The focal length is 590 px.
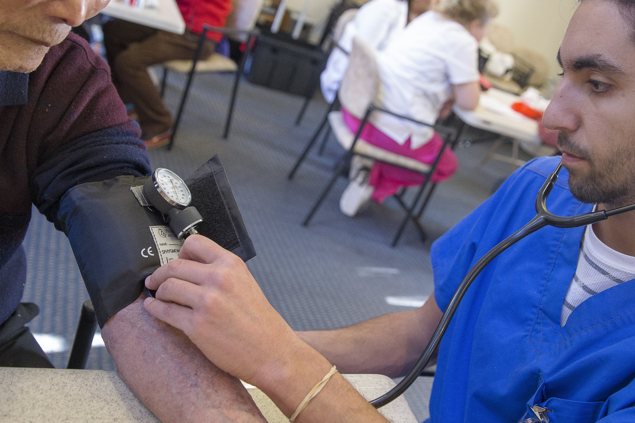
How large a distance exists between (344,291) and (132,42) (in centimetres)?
173

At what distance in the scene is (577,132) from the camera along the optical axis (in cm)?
79

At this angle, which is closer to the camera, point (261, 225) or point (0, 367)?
point (0, 367)

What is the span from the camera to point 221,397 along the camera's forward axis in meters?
0.64

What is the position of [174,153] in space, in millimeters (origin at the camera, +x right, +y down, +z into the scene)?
(-712, -292, 2915)

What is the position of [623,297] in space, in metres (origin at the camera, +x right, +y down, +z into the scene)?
(0.40, 0.11, 0.76)

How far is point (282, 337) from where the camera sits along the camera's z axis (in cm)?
66

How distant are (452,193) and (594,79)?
322 centimetres

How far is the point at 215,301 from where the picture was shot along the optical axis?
623mm

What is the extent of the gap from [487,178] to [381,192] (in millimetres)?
1805

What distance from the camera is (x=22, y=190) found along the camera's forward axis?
810 mm

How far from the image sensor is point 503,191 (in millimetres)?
1020

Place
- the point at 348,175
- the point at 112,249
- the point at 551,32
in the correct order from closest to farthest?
1. the point at 112,249
2. the point at 348,175
3. the point at 551,32

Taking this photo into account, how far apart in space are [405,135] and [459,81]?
0.37 metres

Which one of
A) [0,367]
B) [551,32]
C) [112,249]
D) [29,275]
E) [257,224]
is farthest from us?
[551,32]

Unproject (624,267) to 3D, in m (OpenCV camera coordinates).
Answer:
(0.43, 0.08, 0.81)

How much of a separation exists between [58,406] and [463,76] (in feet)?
8.11

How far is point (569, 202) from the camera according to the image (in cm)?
94

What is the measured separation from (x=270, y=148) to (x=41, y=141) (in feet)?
8.73

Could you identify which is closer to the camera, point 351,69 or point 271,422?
point 271,422

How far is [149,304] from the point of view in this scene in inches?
26.4

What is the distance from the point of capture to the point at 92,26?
3860 mm
